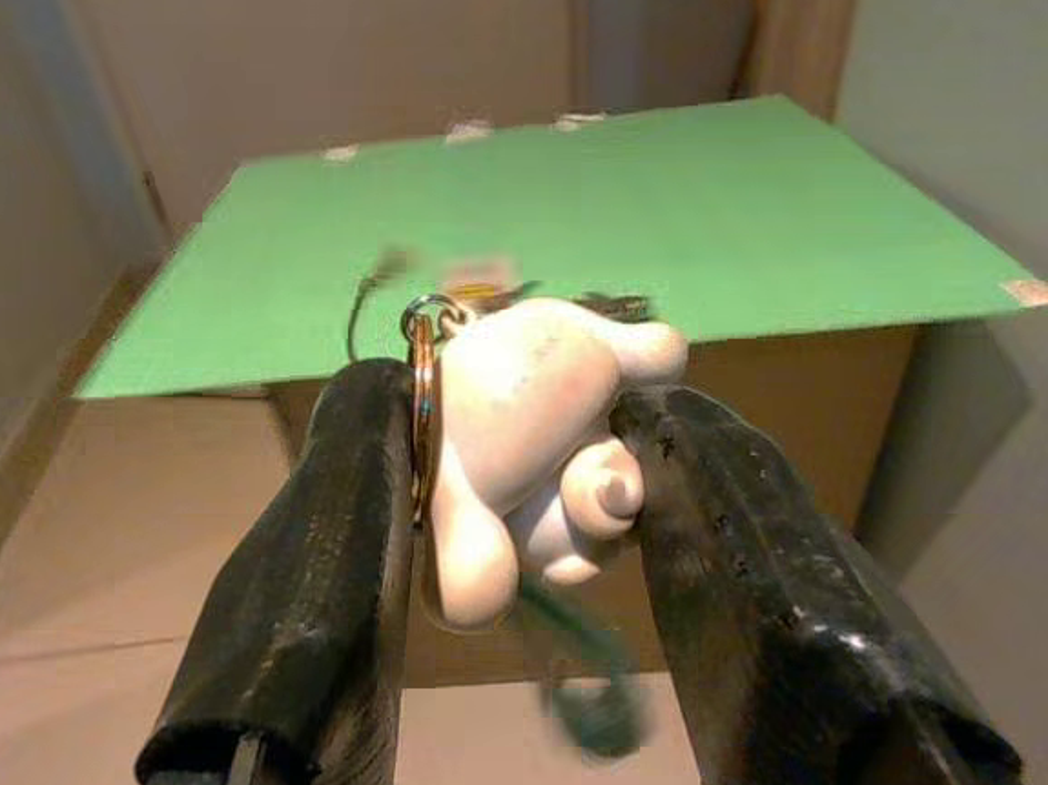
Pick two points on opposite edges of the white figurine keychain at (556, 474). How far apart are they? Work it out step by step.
Real span ≈ 3.8 cm
Endpoints: (540, 300), (567, 583)
Span in the image = √((567 - 540)² + (583 - 300)²) = 284 px
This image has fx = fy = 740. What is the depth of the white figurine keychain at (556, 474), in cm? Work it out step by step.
Depth = focal length × real span / span in the image = 740 × 3.8 / 284 = 9.9 cm
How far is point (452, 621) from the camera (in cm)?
8.7
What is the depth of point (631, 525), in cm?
9.3
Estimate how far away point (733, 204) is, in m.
0.591
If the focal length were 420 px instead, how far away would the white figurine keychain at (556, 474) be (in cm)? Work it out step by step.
Depth = focal length × real span / span in the image = 420 × 3.8 / 284 = 5.6 cm
